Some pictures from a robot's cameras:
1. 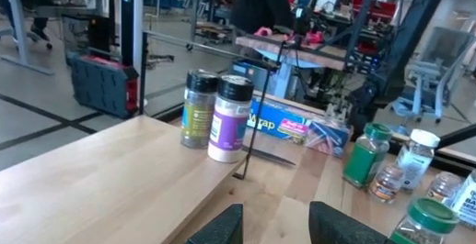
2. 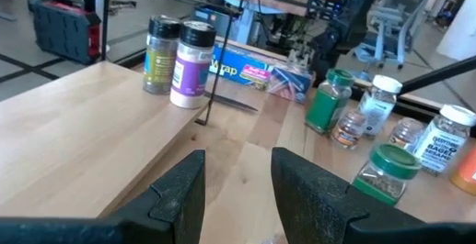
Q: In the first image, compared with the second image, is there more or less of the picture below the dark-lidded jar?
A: less
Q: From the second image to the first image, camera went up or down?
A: up
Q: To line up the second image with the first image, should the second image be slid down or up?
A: down
